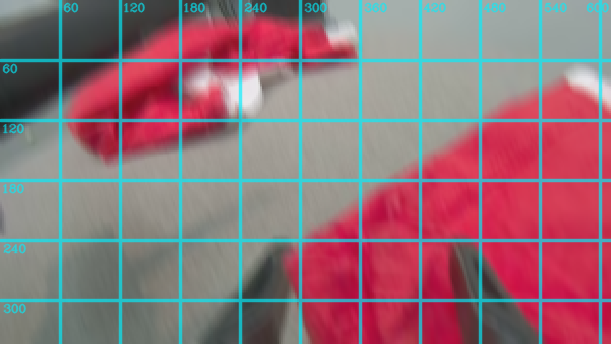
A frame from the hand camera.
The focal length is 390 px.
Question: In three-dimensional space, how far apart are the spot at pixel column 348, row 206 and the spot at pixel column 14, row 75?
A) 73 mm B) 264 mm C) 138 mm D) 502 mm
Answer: C

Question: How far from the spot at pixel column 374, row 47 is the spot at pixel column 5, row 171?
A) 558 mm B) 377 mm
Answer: B

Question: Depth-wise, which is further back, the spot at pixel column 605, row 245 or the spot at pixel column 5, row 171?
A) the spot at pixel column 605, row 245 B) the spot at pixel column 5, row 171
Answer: B

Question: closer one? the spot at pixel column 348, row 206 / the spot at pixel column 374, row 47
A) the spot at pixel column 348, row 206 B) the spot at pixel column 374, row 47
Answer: A

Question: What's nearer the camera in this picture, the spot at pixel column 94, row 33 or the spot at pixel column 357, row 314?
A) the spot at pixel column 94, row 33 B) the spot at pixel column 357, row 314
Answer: B

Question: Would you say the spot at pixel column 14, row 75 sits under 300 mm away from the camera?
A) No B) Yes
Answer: B

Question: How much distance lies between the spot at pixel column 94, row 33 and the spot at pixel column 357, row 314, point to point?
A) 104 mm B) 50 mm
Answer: A

